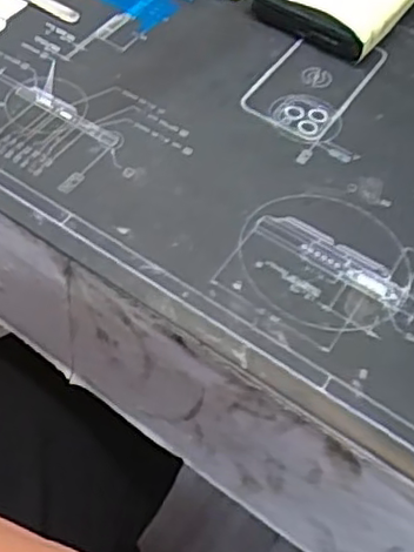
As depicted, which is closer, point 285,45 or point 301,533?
point 301,533

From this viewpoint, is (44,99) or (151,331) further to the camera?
(44,99)

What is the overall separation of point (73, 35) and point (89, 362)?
7.08 inches

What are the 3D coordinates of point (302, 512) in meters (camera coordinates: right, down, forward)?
(0.041, 0.103, 0.349)

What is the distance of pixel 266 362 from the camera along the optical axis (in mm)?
297

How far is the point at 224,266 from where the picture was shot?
0.319m

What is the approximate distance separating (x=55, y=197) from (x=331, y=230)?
12.6 centimetres

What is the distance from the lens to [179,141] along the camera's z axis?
360 millimetres

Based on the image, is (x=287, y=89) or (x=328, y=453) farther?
(x=287, y=89)

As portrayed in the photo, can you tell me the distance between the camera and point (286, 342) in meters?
0.303

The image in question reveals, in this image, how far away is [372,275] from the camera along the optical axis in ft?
1.066

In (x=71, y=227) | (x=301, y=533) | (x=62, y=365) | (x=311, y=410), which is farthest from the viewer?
(x=62, y=365)

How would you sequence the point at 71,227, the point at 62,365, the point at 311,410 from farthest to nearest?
1. the point at 62,365
2. the point at 71,227
3. the point at 311,410

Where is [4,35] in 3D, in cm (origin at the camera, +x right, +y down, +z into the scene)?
(-11.4, -13.5, 39.2)

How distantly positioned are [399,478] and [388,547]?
0.180 feet

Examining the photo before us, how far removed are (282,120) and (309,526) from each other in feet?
0.629

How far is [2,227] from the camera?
0.333 m

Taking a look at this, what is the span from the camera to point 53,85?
0.373 m

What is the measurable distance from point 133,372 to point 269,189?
0.358ft

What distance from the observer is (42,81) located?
1.226ft

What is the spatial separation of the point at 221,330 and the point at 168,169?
0.090 meters

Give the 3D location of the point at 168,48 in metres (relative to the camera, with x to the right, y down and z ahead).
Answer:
(-0.021, -0.127, 0.401)

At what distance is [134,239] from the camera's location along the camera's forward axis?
324 millimetres
